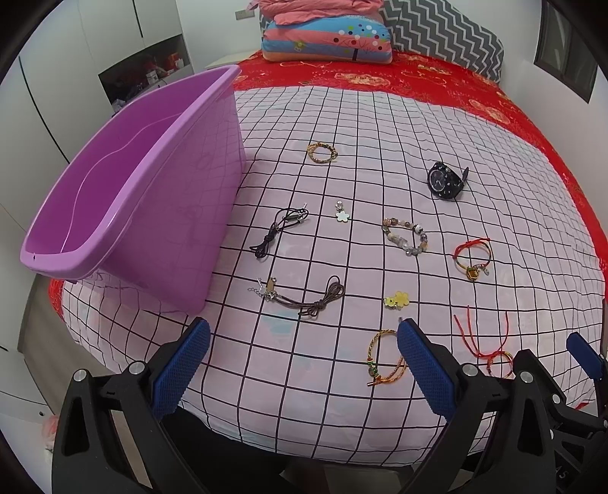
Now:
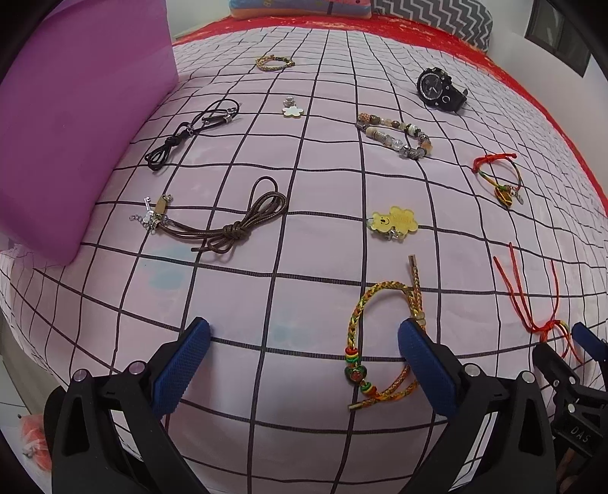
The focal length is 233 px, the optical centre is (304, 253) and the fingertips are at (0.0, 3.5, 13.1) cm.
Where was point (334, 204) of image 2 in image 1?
[368, 290]
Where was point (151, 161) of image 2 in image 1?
[256, 252]
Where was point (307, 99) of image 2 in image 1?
[351, 203]
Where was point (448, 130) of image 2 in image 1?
[444, 222]
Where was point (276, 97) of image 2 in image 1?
[330, 199]
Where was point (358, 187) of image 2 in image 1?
[380, 280]
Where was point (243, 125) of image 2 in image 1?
[311, 226]
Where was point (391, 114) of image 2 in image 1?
[405, 214]
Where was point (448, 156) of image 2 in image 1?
[438, 248]
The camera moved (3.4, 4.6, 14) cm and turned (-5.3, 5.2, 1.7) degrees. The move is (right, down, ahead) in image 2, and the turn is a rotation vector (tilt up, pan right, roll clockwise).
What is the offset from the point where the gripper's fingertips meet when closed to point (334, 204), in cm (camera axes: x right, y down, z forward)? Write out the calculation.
Match in image 1: (368, 290)
Lens distortion: small
With the camera's turn undone = (368, 290) rotated by (5.3, -5.2, -1.7) degrees = (346, 266)
Parallax in y = 266 - 204 = 62 px
Pixels from centre = 266 - 253 = 13 px
Depth = (focal length * move down - pixels from centre * move ahead) / parallax = (233 * 4.6 - 13 * 14) / 62 = (1071.8 - 182) / 62 = 889.8 / 62 = 14.4 cm
Right of the camera = (x - centre x) * depth / focal length = (334 - 304) * 14.4 / 233 = 1.9 cm
Down from the camera = (y - centre y) * depth / focal length = (204 - 253) * 14.4 / 233 = -3.0 cm
From the fingertips = (right, down, depth) - fingertips = (1.9, -3.0, 14.4) - (0.0, 3.5, 13.1) = (1.9, -6.5, 1.3) cm
Between the fingers? no
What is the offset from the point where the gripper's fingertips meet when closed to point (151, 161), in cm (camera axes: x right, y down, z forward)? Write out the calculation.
Match in image 1: (256, 252)
Lens distortion: too large to triangulate
Estimated depth ~ 14.6 cm
Right of the camera ~ -12.2 cm
Down from the camera ~ -7.4 cm
From the fingertips = (right, down, depth) - fingertips = (-12.2, -7.4, 14.6) - (0.0, 3.5, 13.1) = (-12.2, -10.9, 1.5) cm
Between the fingers? no
